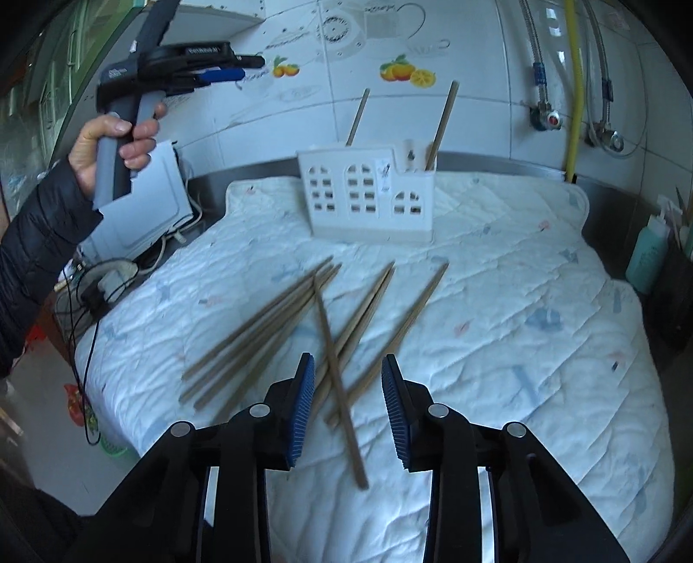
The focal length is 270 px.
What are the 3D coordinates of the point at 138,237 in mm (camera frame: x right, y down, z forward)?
(-500, -140, 489)

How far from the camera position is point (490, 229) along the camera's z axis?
38.3cm

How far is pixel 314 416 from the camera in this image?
18.2cm

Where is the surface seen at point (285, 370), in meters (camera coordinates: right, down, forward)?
(-0.052, 0.065, 0.220)

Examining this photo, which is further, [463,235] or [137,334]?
[463,235]

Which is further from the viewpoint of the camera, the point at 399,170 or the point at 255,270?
the point at 255,270

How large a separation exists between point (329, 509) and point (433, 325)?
7.06 inches

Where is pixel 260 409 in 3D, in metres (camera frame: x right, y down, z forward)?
(-0.027, 0.036, 0.077)

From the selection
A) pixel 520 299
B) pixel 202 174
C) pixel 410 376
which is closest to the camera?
pixel 410 376

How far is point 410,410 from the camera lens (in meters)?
0.079

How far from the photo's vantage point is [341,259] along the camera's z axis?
0.355 meters

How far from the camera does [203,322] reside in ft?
0.930

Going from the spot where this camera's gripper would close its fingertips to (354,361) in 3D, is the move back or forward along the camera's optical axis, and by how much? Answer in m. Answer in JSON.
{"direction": "forward", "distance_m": 0.090}

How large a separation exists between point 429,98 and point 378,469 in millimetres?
518

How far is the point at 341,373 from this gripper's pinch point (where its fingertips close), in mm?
86

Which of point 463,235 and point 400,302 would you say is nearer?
point 400,302

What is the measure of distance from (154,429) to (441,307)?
30.3 cm

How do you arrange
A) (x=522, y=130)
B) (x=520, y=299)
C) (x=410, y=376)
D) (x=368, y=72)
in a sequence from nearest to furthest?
(x=410, y=376) < (x=520, y=299) < (x=522, y=130) < (x=368, y=72)

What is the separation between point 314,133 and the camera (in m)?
0.472

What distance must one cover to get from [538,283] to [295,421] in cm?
31.6

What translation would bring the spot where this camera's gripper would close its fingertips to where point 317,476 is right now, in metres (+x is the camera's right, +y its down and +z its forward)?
(-0.019, 0.081, 0.014)

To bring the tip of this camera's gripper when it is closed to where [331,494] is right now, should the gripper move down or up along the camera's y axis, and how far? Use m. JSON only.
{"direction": "down", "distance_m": 0.088}

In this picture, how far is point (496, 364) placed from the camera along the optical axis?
191mm

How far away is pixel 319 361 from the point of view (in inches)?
8.81

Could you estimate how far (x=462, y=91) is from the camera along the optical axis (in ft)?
1.062

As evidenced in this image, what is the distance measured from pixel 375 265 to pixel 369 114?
30.8cm

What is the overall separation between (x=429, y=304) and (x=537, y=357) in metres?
0.124
